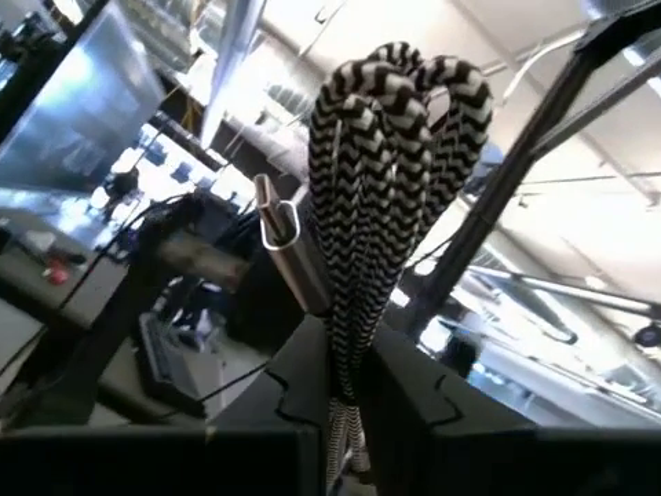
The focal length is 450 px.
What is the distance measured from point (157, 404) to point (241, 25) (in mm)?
2549

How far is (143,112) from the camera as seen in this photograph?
1.32 m

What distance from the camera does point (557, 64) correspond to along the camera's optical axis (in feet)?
9.13

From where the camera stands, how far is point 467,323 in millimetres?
4915

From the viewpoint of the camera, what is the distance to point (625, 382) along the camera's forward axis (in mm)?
4779

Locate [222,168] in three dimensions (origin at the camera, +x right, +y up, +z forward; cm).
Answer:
(-109.8, 79.9, 444.3)

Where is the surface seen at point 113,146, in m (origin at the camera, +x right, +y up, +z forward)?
(-0.641, 0.299, 1.270)

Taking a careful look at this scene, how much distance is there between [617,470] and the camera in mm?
37

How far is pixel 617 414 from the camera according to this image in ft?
15.62

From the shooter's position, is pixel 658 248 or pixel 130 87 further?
pixel 658 248

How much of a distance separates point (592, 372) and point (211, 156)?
14.861 feet

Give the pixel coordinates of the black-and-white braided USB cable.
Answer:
[389,207]

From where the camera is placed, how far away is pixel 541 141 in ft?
2.30

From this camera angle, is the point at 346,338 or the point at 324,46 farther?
the point at 324,46

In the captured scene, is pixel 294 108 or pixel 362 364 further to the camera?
pixel 294 108

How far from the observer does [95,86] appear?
92.1 centimetres

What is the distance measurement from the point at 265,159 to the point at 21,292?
388.5 cm

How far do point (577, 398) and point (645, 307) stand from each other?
2.10 m
